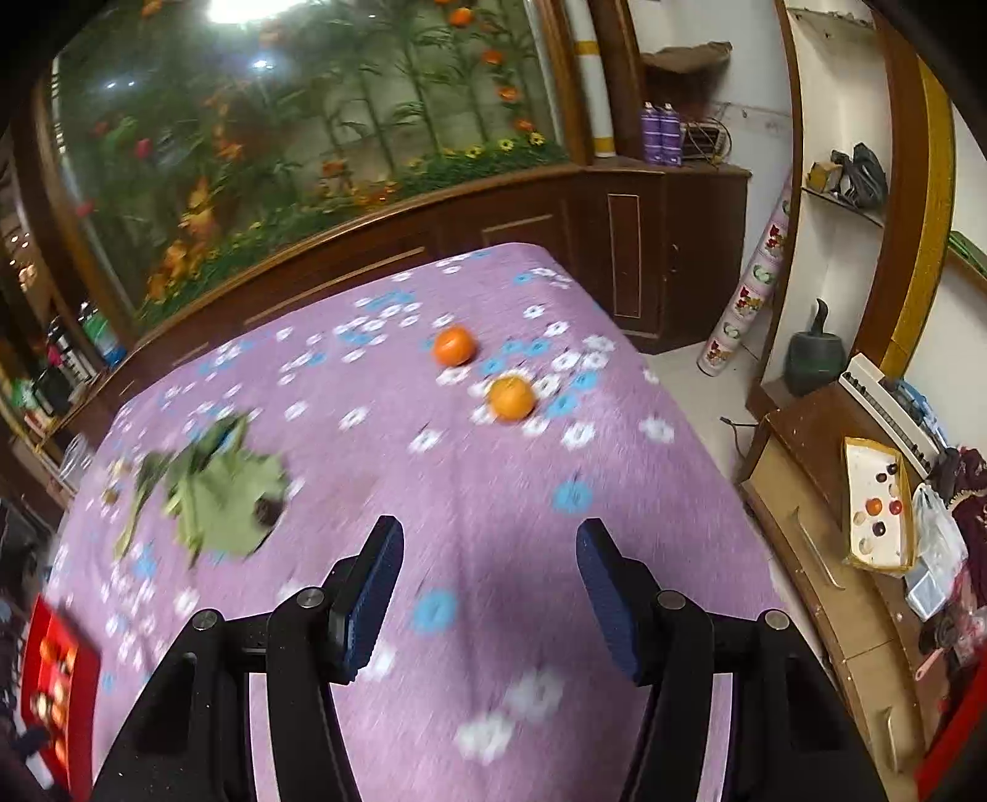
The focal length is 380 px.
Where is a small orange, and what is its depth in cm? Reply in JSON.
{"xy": [454, 349], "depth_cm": 31.7}
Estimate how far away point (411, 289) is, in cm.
46.0
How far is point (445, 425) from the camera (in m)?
0.287
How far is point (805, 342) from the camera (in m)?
0.816
